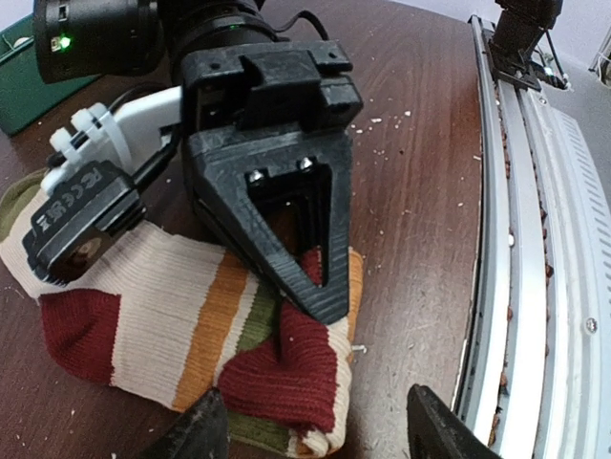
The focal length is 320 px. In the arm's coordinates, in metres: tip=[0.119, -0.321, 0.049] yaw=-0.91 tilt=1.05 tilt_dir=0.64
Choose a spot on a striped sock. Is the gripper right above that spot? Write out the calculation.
Striped sock: pixel (166, 320)
Spot straight below the gripper: (317, 402)
Offset right in the image ≈ -0.069 m
Offset up in the image ≈ 0.035 m
Image right, in the arm's axes = (cos(yaw), sin(yaw)) = (cos(-0.91), sin(-0.91)) = (0.614, -0.790)
Image up, in the arm's axes = (-sin(yaw), cos(yaw)) = (0.790, 0.614)
Move = offset right * image right + offset up * image up = -0.069 * (0.614, -0.790) + 0.035 * (0.790, 0.614) = (-0.015, 0.076) m
New position = tip + move = (0.119, -0.321) + (-0.015, 0.076) = (0.104, -0.245) m
Length of the move = sqrt((-0.015)^2 + 0.076^2) = 0.077 m
Lined up (within 0.02 m)? 0.077 >= 0.02, so no
